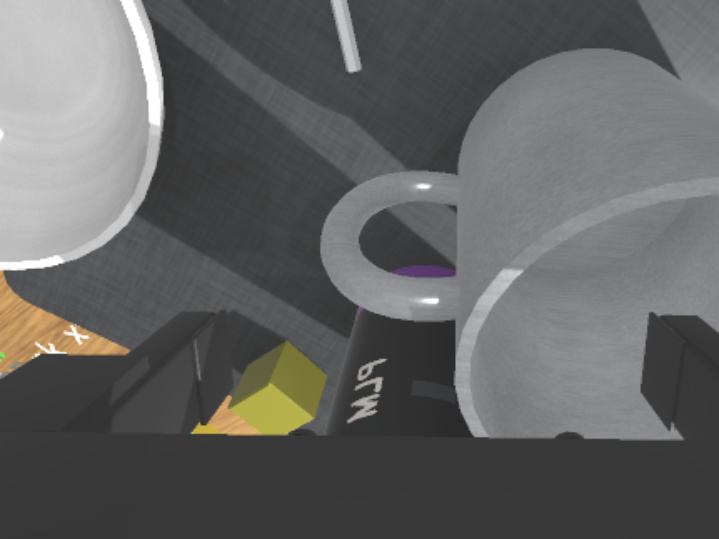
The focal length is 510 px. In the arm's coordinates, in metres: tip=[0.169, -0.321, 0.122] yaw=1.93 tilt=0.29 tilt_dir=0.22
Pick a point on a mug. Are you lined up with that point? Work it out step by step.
Mug: pixel (661, 259)
Where the gripper would land: (444, 201)
Offset right in the picture: about 0.080 m
Offset up in the picture: about -0.013 m
Picture right, in the arm's axes = (cos(yaw), sin(yaw)) = (cos(1.93), sin(1.93)) = (-0.352, 0.936)
Picture up, in the arm's axes = (-sin(yaw), cos(yaw)) = (-0.936, -0.352)
Move = offset right * picture right + offset up * picture up = 0.080 * (-0.352, 0.936) + (-0.013) * (-0.936, -0.352) = (-0.016, 0.079) m
Target = tip + move = (0.169, -0.321) + (-0.016, 0.079) = (0.153, -0.242) m
Distance to move = sqrt((-0.016)^2 + 0.079^2) = 0.081 m
Lined up (within 0.02 m)? 0.081 >= 0.02, so no
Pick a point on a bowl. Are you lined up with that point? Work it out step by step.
Bowl: pixel (17, 99)
Where the gripper would land: (444, 201)
Offset right in the picture: about -0.152 m
Offset up in the picture: about 0.040 m
Picture right, in the arm's axes = (cos(yaw), sin(yaw)) = (cos(1.93), sin(1.93)) = (-0.352, 0.936)
Picture up, in the arm's axes = (-sin(yaw), cos(yaw)) = (-0.936, -0.352)
Move = offset right * picture right + offset up * picture up = -0.152 * (-0.352, 0.936) + 0.040 * (-0.936, -0.352) = (0.016, -0.156) m
Target = tip + move = (0.169, -0.321) + (0.016, -0.156) = (0.185, -0.477) m
Distance to move = sqrt(0.016^2 + (-0.156)^2) = 0.157 m
Lined up (within 0.02 m)? 0.157 >= 0.02, so no
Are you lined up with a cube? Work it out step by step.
Cube: pixel (279, 391)
Where the gripper would land: (444, 201)
Offset right in the picture: about -0.069 m
Offset up in the picture: about -0.078 m
Picture right, in the arm's axes = (cos(yaw), sin(yaw)) = (cos(1.93), sin(1.93)) = (-0.352, 0.936)
Picture up, in the arm's axes = (-sin(yaw), cos(yaw)) = (-0.936, -0.352)
Move = offset right * picture right + offset up * picture up = -0.069 * (-0.352, 0.936) + (-0.078) * (-0.936, -0.352) = (0.097, -0.037) m
Target = tip + move = (0.169, -0.321) + (0.097, -0.037) = (0.266, -0.358) m
Distance to move = sqrt(0.097^2 + (-0.037)^2) = 0.104 m
Lined up (within 0.02 m)? 0.104 >= 0.02, so no
